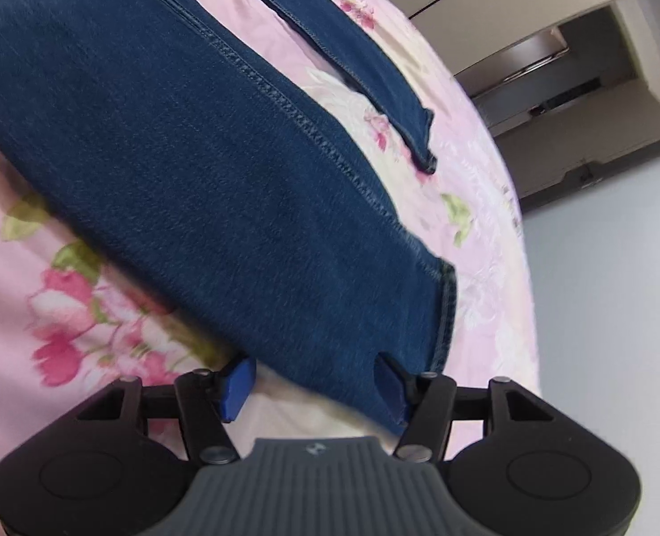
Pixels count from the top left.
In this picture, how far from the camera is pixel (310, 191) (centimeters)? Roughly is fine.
20 centimeters
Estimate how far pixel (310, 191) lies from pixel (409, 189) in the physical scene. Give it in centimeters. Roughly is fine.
18 centimeters
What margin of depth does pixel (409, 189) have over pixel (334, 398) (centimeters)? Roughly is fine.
17 centimeters
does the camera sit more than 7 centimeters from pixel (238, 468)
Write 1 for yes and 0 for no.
0
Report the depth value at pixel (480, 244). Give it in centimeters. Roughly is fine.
47 centimeters
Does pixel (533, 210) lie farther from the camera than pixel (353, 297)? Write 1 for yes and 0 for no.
1
